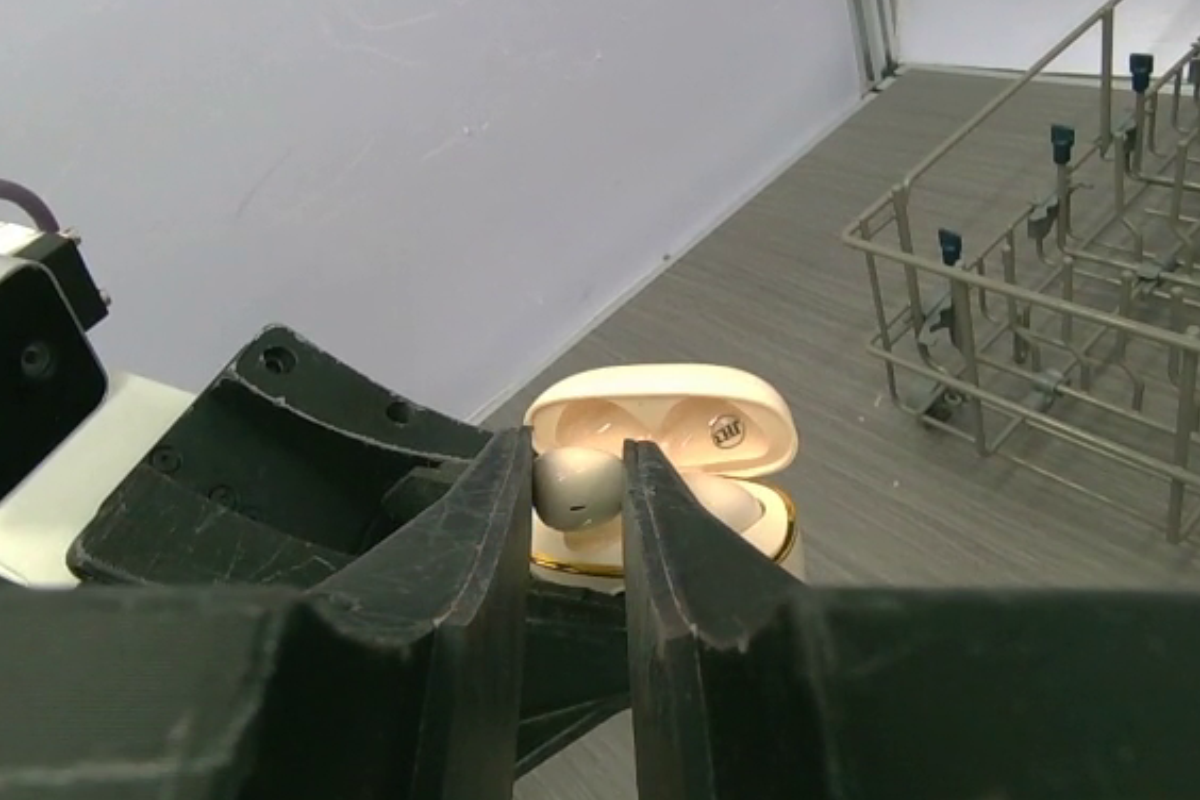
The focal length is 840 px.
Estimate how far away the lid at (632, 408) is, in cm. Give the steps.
Real span ~ 4.8 cm
Edges: (542, 397), (795, 430)
Apparent span = sqrt((795 - 542)**2 + (430 - 397)**2) = 255 px
Distance = focal length * real span / apparent span = 840 * 4.8 / 255 = 15.8 cm
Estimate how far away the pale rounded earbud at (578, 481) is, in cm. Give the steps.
Real span ~ 1.4 cm
Edges: (578, 447), (578, 528)
Apparent span = 528 - 447 = 81 px
Distance = focal length * real span / apparent span = 840 * 1.4 / 81 = 14.5 cm
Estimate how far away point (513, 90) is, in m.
0.651
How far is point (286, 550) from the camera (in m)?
0.168
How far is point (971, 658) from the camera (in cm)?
3.2
